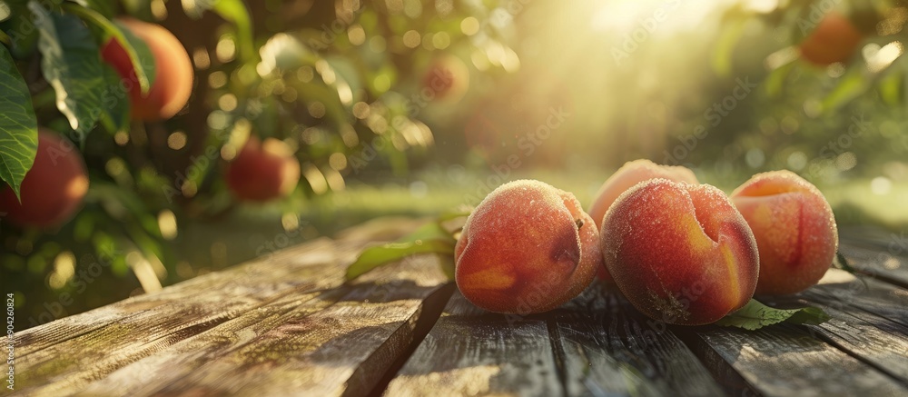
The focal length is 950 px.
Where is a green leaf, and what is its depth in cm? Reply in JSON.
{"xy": [771, 316], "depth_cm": 42.8}
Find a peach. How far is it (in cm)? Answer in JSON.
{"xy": [680, 252], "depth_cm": 43.0}
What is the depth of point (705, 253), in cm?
42.8
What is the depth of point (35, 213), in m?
0.640
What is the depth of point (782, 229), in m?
0.488
